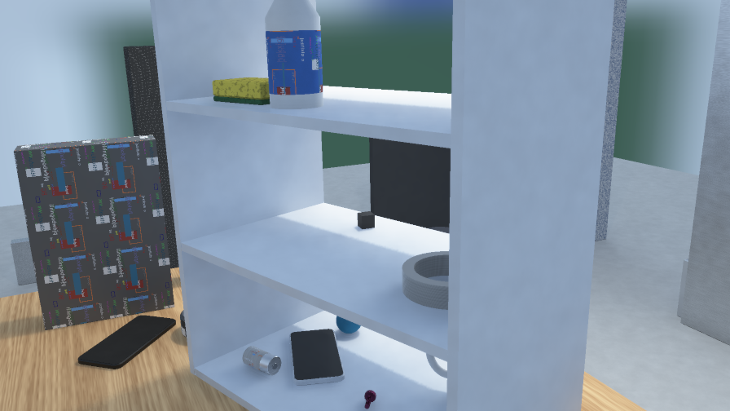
The estimated distance from point (284, 64) to the box near (95, 228) is 532 mm.
The camera depth at the box near (95, 228) is 996 mm.
Looking through the camera, point (709, 354) is about 2438 mm away.
Along the camera's viewing axis, the battery near (261, 360) is 832 mm out.
A straight line from the battery near (261, 360) to point (306, 363) would be 61 mm long.
From where the picture was taken, the phone near (126, 342) is about 942 mm away.
